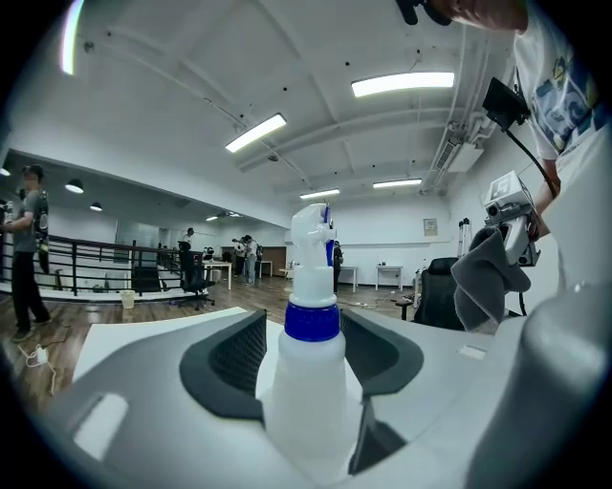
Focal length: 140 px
> What's the camera depth reading for pixel (x=227, y=255)? Round it.
about 5.3 m
> What's the length of the vector from pixel (x=227, y=255) to pixel (x=205, y=282)? Round it.
about 3.3 m
> Please determine how far apart pixel (x=360, y=153) and pixel (x=374, y=123) are. Round it.
about 0.9 m
> what's the real distance pixel (x=181, y=283) to pixel (x=221, y=196)
Round it.
about 2.2 m
> For this image, determine the depth of pixel (x=205, y=282). Round it.
about 2.2 m
> What's the range from the camera to pixel (x=374, y=123)? Round it.
about 2.0 m
